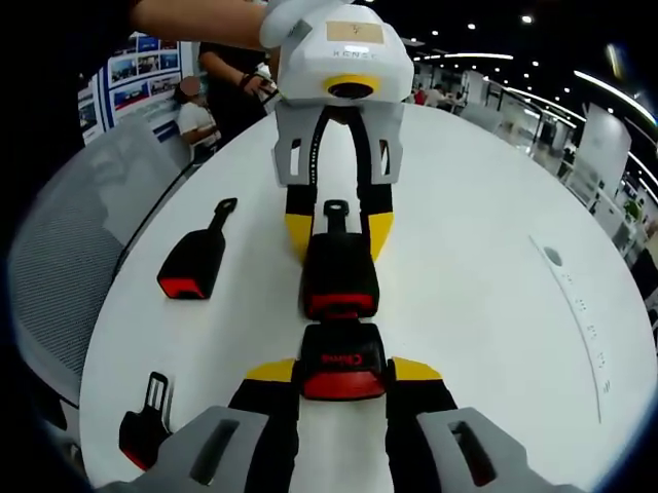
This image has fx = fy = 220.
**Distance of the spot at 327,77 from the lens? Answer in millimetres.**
About 83 millimetres from the camera.

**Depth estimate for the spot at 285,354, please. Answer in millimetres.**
Estimated at 138 millimetres.

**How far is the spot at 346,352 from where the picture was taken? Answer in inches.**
The depth is 4.4 inches.

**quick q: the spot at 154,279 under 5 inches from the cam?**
no

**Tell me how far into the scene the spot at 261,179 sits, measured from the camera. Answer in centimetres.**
Approximately 31.6 centimetres.

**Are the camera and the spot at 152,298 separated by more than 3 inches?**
yes

